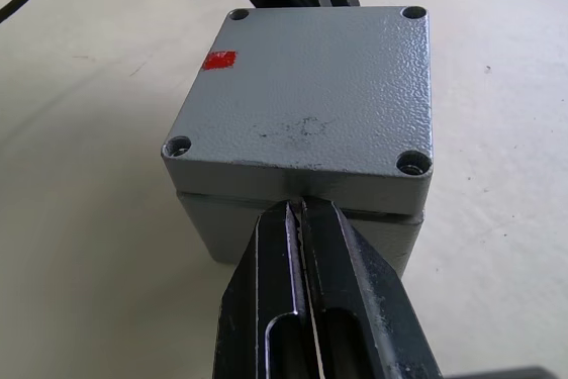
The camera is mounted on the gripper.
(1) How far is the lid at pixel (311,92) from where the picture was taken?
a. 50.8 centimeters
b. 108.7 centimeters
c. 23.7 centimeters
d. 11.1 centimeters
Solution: d
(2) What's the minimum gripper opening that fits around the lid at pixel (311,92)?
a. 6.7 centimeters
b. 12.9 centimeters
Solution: a
